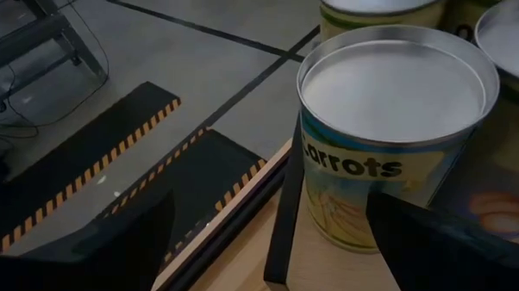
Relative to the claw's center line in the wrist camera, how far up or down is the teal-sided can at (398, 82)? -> 1.8 in up
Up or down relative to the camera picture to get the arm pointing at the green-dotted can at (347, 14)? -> up
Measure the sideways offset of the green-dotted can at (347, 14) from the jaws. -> 1.5 in right
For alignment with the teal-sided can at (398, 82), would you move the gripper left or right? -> right
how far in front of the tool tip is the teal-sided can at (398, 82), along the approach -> 0.4 in
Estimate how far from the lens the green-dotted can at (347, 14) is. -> 5.6 in
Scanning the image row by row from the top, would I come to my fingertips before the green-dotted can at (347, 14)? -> no
